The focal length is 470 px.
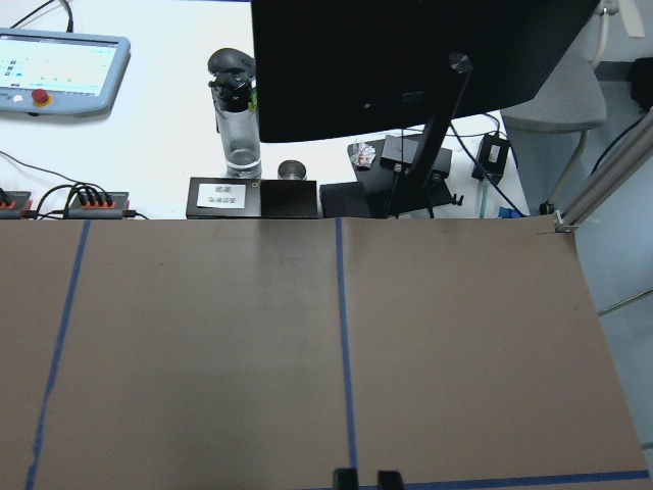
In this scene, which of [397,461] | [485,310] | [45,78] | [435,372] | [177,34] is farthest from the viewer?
[177,34]

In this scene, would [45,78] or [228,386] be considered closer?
[228,386]

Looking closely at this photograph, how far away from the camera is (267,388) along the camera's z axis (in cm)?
64.8

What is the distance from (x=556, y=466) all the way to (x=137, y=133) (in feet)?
3.06

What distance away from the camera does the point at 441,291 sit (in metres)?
0.73

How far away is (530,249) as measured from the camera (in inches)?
30.74

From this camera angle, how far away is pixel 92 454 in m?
0.59

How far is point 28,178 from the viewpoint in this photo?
895 mm

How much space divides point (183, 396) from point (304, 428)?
0.553 feet

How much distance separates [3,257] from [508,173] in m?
0.92

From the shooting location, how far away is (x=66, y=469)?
1.918 feet

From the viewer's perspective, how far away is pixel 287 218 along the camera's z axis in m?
0.78

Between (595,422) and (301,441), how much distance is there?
0.41m

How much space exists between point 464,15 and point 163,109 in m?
0.64

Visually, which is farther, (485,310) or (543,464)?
(485,310)

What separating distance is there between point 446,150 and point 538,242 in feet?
0.95

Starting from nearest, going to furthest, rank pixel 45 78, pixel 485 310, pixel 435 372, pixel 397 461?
pixel 397 461
pixel 435 372
pixel 485 310
pixel 45 78

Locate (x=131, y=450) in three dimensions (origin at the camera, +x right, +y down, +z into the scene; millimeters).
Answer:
(-250, 264, 600)

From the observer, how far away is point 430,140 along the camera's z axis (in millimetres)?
761

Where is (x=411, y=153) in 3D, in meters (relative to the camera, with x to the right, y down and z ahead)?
(0.170, -0.182, 0.958)

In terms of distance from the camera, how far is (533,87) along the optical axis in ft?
2.81

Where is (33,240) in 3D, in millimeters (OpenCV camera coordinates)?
(-455, -5, 727)

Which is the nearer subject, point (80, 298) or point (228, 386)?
point (228, 386)
